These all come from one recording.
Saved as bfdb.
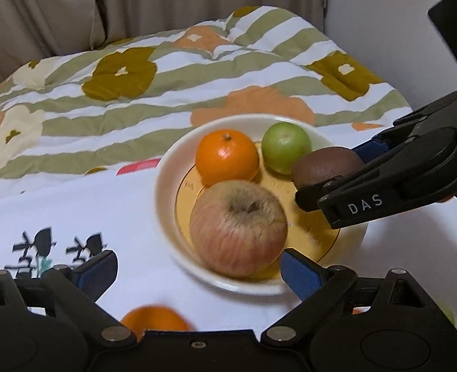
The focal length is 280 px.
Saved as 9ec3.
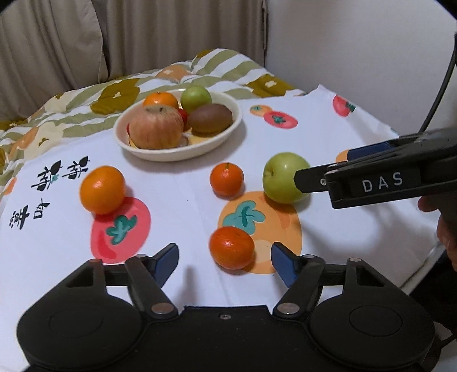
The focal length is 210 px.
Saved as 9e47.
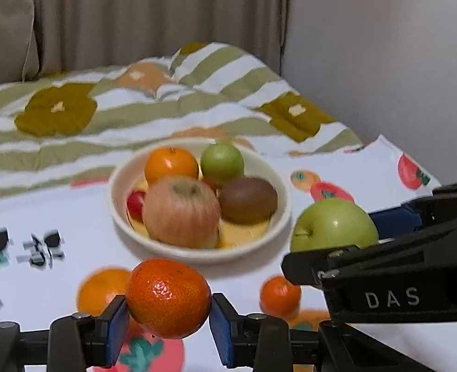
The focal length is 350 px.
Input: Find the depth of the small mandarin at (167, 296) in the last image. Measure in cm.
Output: about 12.8 centimeters
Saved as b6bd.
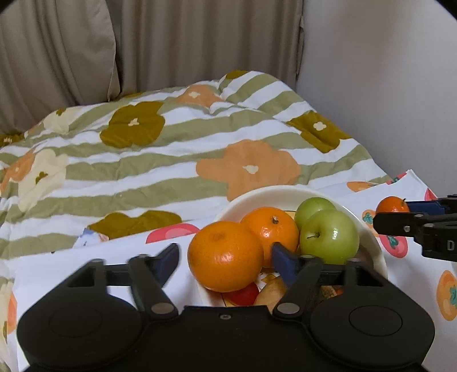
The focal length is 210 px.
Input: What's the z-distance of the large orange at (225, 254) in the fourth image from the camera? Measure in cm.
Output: about 13.9 centimeters
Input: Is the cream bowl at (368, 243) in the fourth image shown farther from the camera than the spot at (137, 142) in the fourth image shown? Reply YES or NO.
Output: NO
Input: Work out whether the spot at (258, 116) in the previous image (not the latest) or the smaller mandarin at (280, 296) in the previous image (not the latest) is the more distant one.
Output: the spot at (258, 116) in the previous image (not the latest)
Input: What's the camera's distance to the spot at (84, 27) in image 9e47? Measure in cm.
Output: about 115.6 centimeters
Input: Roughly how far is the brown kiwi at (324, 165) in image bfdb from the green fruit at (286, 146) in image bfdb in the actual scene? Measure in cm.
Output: about 6.2 centimeters
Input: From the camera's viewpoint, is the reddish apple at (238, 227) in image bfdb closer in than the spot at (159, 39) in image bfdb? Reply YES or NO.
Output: YES
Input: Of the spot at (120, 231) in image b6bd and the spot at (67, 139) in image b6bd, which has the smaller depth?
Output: the spot at (120, 231) in image b6bd
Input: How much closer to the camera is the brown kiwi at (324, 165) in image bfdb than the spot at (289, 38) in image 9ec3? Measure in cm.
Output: 72.6 centimeters
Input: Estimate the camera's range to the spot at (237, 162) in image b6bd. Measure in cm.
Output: about 59.7 centimeters
